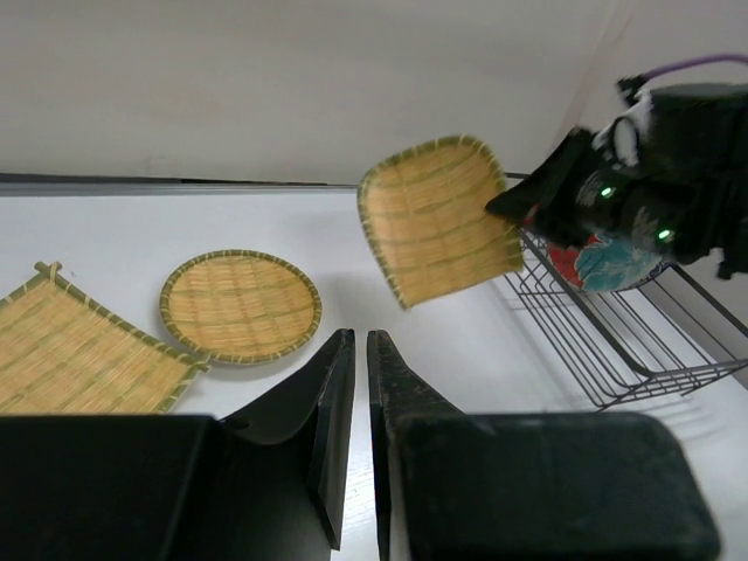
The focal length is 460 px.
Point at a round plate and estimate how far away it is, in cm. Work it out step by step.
Location: (240, 306)
Opposite edges: (159, 307), (320, 307)
Span in pixels = 320 − 159 = 161 px
Real span ≈ 17.7 cm
Depth = focal length × real span ÷ span in pixels = 460 × 17.7 ÷ 161 = 50.6 cm
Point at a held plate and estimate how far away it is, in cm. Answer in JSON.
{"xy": [438, 217], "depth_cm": 51.7}
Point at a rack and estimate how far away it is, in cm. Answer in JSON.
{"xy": [631, 339], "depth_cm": 71.2}
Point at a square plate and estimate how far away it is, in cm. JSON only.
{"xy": [70, 357], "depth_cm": 42.9}
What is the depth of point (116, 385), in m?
0.42
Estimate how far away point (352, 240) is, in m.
0.69
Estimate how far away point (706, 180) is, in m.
0.31
